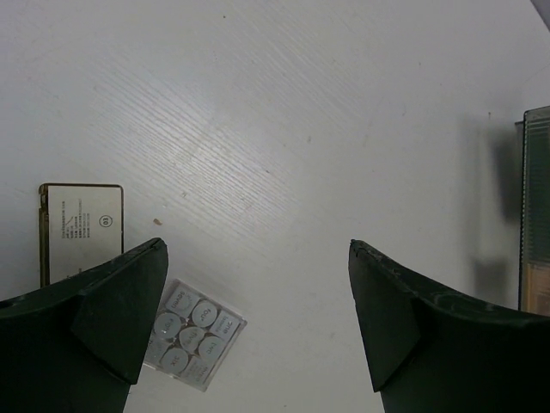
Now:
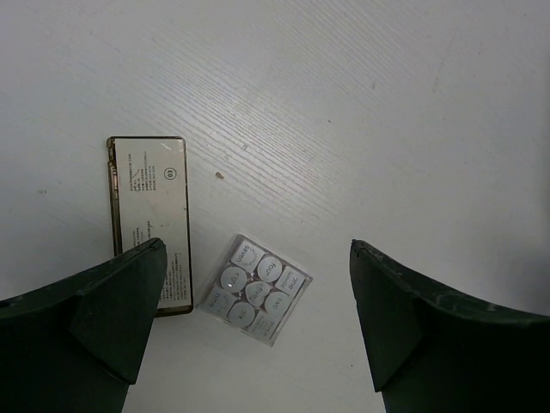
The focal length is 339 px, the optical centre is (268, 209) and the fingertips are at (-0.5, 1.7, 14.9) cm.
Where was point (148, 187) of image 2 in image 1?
[82, 234]
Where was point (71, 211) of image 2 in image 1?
out of view
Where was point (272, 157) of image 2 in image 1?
[211, 205]
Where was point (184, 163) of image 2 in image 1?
[121, 211]
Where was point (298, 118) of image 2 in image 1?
[238, 168]
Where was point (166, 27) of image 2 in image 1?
[109, 78]
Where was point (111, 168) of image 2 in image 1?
[42, 214]
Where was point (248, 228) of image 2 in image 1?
[185, 273]
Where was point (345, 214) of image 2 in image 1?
[280, 259]
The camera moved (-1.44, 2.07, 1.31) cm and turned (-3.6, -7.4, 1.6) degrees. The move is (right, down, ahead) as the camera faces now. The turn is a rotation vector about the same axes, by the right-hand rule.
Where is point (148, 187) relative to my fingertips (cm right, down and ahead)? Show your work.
Same point in image 1: (82, 234)
Lens distortion: small
Without the rotation = (82, 234) rotated by (3.6, 7.4, -1.6) degrees = (136, 216)
Disparity in y = 216 - 187 = 29 px
Pixels from centre = 216 - 209 = 7 px
Depth = (focal length * move down - pixels from centre * move ahead) / disparity = (339 * 2.07 - 7 * 1.31) / 29 = (701.73 - 9.17) / 29 = 692.56 / 29 = 23.9 cm
Right of the camera = (x - centre x) * depth / focal length = (148 - 268) * 23.9 / 339 = -8.5 cm
Down from the camera = (y - centre y) * depth / focal length = (187 - 209) * 23.9 / 339 = -1.6 cm
From the fingertips = (right, down, depth) - fingertips = (-8.5, -1.6, 23.9) - (-0.5, 1.7, 14.9) = (-8.0, -3.3, 9.0) cm
Between the fingers? no
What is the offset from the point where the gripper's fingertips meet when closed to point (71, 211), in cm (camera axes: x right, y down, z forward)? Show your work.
Same point in image 1: out of view, so can't triangulate
Depth by eye ~ 22.8 cm
Right of the camera ~ -13.4 cm
Down from the camera ~ 0.1 cm
From the fingertips = (right, down, depth) - fingertips = (-13.4, 0.1, 22.8) - (-0.5, 1.7, 14.9) = (-12.9, -1.6, 7.9) cm
Between the fingers? no
